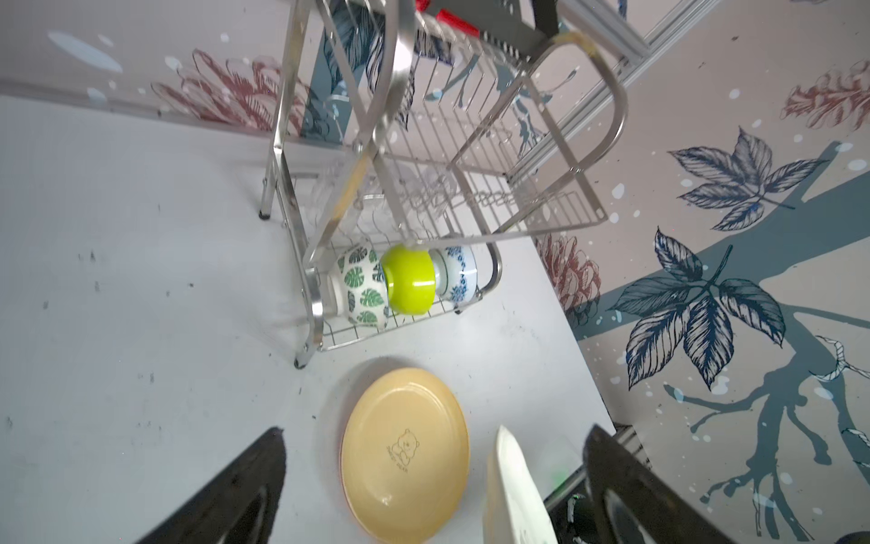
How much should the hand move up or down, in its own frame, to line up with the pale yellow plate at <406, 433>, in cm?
down: 31.9

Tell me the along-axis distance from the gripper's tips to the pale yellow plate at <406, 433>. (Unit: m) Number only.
0.236

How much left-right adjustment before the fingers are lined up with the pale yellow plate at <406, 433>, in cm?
left: 3.6

